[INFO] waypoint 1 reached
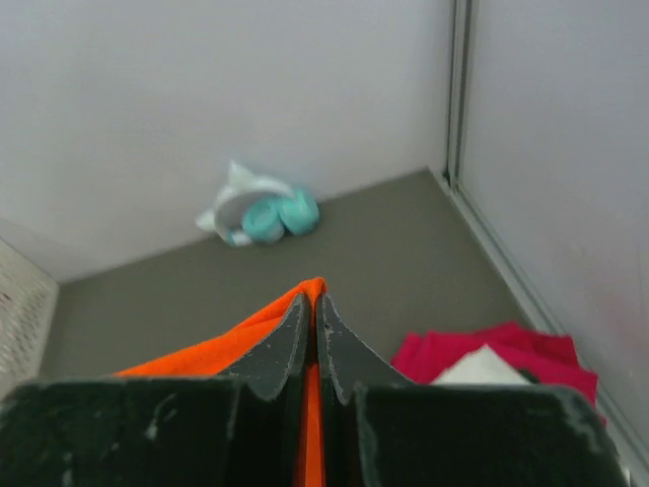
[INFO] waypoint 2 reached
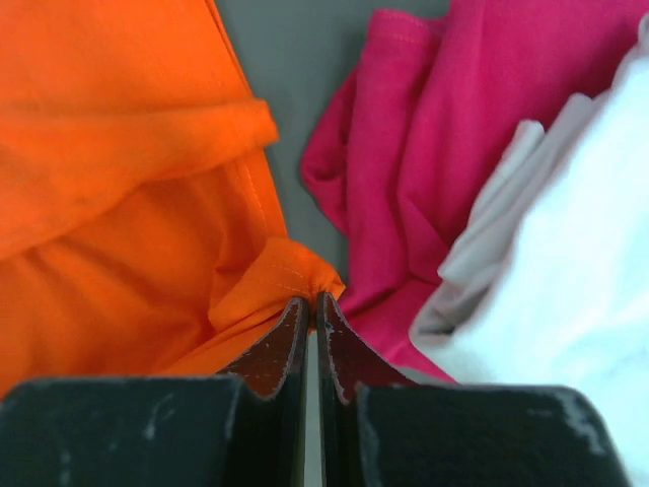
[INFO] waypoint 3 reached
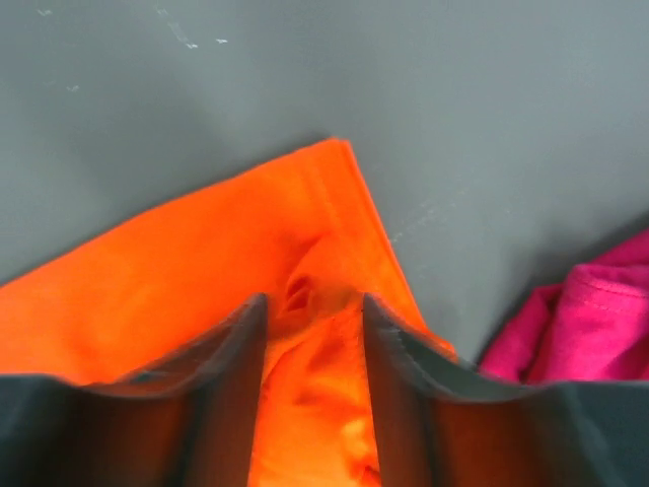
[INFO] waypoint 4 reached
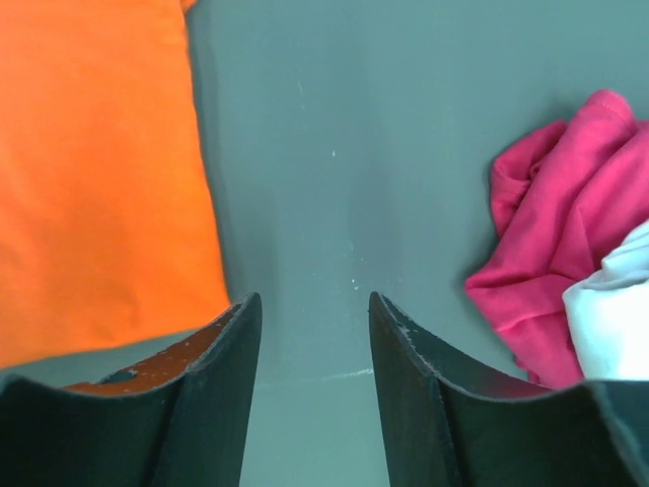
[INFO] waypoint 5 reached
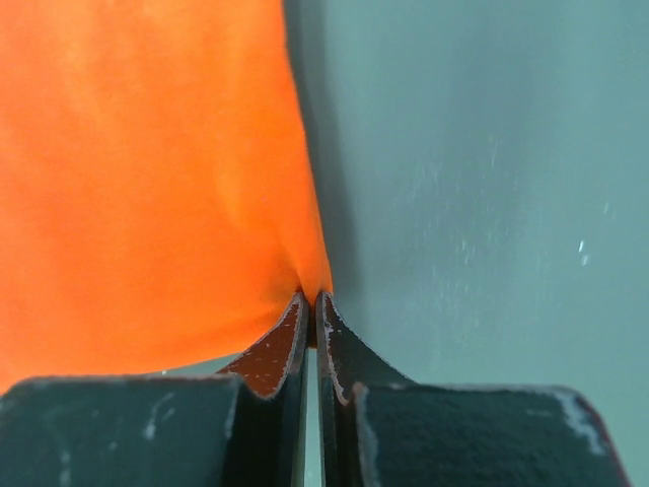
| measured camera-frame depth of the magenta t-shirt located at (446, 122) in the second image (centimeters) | 16.7 |
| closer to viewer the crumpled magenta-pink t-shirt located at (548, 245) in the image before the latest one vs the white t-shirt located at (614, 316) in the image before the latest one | white t-shirt |
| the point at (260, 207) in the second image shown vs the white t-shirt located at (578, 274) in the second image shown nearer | white t-shirt located at (578, 274) in the second image shown |
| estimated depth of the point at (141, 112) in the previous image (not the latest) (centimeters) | 22.7 |
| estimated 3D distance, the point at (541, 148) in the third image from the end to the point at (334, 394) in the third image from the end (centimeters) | 14.3 |
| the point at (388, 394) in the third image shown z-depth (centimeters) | 8.5 |
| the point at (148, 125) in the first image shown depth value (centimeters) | 62.0 |
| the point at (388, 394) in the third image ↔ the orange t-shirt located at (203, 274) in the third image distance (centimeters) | 11.1 |
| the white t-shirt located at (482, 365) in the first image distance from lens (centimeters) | 47.9 |
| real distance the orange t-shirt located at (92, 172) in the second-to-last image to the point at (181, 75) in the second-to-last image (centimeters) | 7.5 |
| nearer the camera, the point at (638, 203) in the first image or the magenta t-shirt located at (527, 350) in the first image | point at (638, 203) in the first image |
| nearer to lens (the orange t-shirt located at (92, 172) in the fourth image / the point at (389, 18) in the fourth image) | orange t-shirt located at (92, 172) in the fourth image |
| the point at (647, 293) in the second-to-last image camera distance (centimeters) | 19.0 |
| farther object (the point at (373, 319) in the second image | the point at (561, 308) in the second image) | point at (373, 319) in the second image |
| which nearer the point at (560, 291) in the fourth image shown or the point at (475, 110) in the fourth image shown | point at (560, 291) in the fourth image shown |
